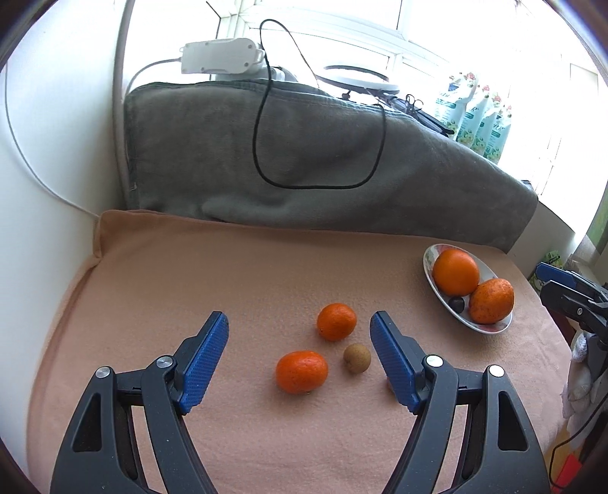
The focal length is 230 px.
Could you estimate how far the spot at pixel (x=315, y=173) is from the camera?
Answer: 276 millimetres
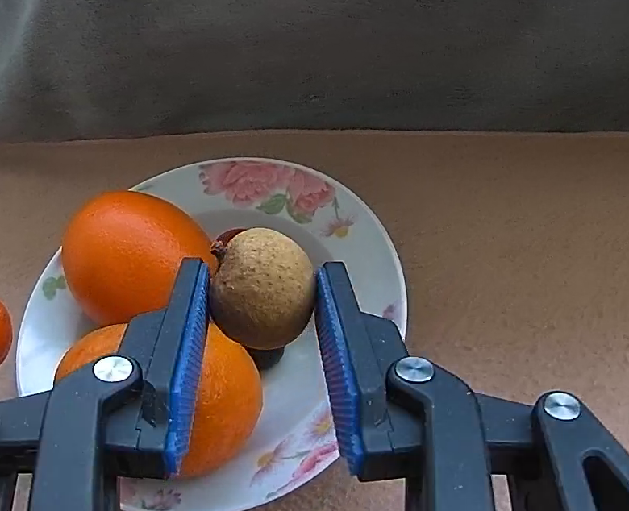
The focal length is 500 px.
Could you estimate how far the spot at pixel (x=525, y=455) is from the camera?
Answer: 76 millimetres
